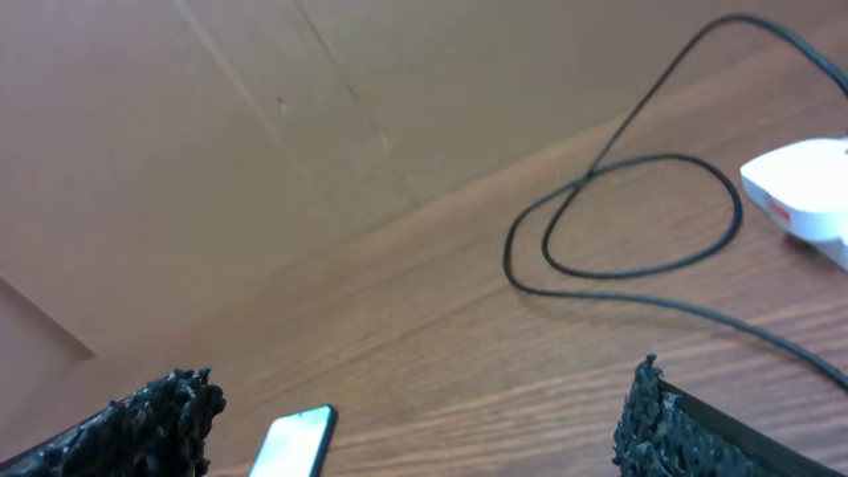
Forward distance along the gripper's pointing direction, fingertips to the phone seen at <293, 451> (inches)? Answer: 7.0 in
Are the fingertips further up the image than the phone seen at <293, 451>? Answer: yes
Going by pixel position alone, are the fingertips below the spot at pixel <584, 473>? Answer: no
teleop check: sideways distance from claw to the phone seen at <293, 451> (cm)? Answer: 10.7 cm to the left
